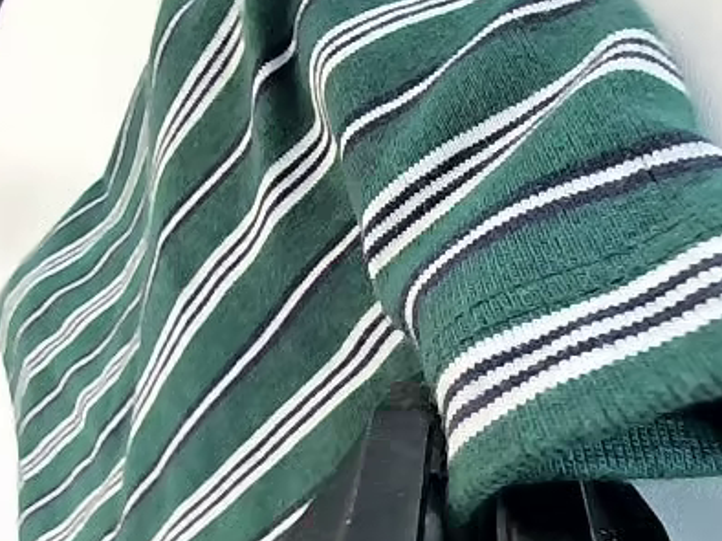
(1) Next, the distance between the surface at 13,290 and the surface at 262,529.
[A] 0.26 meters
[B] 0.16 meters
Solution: [A] 0.26 meters
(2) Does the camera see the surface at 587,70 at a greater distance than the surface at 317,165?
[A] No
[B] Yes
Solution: [A] No
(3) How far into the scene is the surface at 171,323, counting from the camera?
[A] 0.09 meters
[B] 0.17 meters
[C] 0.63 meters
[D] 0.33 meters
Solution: [B] 0.17 meters
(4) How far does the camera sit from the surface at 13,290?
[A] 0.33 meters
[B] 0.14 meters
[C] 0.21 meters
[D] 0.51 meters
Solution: [A] 0.33 meters
